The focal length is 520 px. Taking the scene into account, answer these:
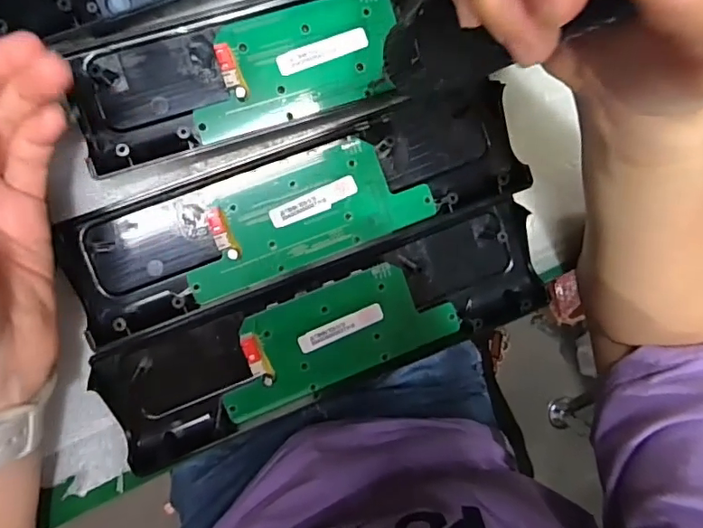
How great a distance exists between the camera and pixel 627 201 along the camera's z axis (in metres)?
0.223

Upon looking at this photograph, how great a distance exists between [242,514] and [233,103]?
1.101 feet

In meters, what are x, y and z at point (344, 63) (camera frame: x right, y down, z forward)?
(-0.004, -0.106, 0.277)

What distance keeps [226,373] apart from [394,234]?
0.120 meters

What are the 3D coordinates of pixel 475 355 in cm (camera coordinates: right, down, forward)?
(12.7, 9.4, 53.6)

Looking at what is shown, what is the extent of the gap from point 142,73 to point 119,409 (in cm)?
17.7

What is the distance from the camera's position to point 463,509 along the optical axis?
299 mm

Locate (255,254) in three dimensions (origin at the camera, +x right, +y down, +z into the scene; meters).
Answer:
(-0.051, -0.005, 0.280)

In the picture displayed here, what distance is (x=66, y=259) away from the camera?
270 millimetres

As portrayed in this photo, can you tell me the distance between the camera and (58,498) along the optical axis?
29.1 cm

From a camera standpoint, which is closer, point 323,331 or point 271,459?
point 323,331

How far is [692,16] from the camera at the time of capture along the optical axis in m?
0.093

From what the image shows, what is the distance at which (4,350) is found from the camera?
19.6 cm

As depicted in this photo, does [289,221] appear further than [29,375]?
Yes

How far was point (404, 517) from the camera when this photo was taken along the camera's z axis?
0.997 ft

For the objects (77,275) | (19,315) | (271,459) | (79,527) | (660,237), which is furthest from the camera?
(79,527)

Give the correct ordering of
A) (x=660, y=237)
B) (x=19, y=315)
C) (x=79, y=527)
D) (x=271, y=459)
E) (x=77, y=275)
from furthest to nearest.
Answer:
(x=79, y=527), (x=271, y=459), (x=77, y=275), (x=660, y=237), (x=19, y=315)

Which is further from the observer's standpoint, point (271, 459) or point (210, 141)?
point (271, 459)

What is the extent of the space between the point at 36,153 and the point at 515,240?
0.808 ft

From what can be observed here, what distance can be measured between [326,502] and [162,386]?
0.177 m

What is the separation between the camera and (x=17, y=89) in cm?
20.9

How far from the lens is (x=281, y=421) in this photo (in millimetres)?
455

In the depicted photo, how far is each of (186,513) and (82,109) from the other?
38.3 centimetres
